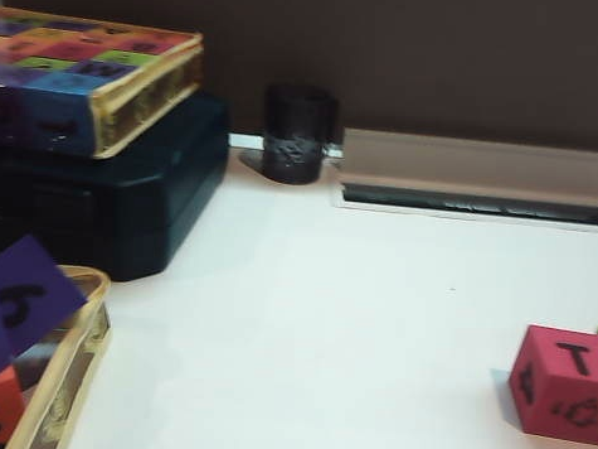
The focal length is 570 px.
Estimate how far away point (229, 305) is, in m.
0.457
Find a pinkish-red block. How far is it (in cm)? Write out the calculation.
Position in the image: (569, 382)
Edge pixels: (561, 438), (579, 331)
Apparent size = sqrt((579 - 561)**2 + (438 - 331)**2) = 109 px
Physical size ~ 7.0 cm
Distance from the camera = focal length * physical size / apparent size = 570 * 7.0 / 109 = 36.6 cm
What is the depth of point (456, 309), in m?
0.483
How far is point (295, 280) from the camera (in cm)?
50.0
